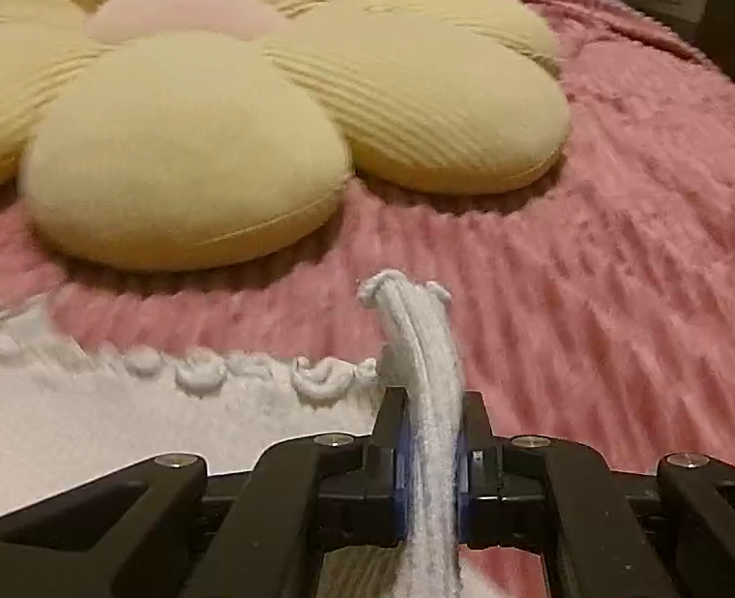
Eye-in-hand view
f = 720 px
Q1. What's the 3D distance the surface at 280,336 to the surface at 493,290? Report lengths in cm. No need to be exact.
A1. 9

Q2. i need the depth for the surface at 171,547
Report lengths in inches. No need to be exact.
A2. 3

